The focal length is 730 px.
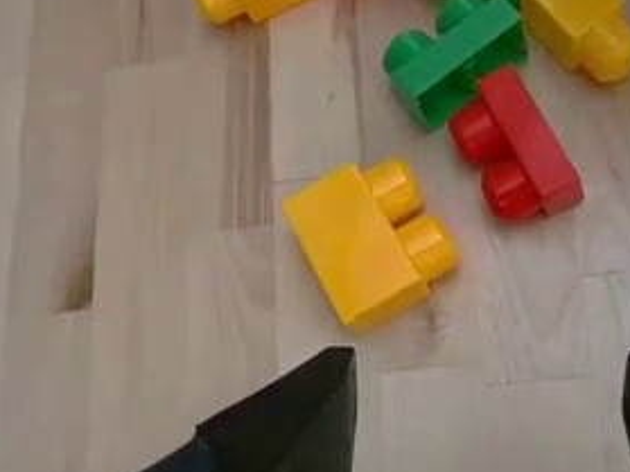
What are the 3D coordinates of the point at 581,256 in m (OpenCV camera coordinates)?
(0.119, 0.009, 0.313)

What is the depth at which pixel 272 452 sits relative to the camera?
0.071 meters

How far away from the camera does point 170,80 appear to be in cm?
40.3

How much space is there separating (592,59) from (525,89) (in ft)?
0.124

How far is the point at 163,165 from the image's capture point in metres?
0.389

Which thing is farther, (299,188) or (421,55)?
(299,188)

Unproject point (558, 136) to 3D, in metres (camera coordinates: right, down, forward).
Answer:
(0.115, -0.047, 0.332)

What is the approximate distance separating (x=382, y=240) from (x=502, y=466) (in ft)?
0.355

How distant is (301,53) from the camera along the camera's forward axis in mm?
385

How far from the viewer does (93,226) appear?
0.390 m

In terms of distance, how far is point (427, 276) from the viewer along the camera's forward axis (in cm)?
31.3

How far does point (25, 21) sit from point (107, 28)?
5.2 cm

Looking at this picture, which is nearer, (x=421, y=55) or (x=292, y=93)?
(x=421, y=55)

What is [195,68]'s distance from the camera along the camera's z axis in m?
0.401

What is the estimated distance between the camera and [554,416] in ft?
0.975

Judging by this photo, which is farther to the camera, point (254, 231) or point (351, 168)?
point (254, 231)

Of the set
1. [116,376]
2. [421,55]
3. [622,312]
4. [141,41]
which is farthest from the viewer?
[141,41]

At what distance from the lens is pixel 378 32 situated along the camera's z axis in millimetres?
376

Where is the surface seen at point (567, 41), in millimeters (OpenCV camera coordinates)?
(115, -88, 318)

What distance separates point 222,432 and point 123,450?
11.62 inches

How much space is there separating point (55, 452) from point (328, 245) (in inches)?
6.50

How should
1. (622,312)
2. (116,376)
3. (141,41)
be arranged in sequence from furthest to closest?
(141,41)
(116,376)
(622,312)

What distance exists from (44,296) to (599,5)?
301 mm
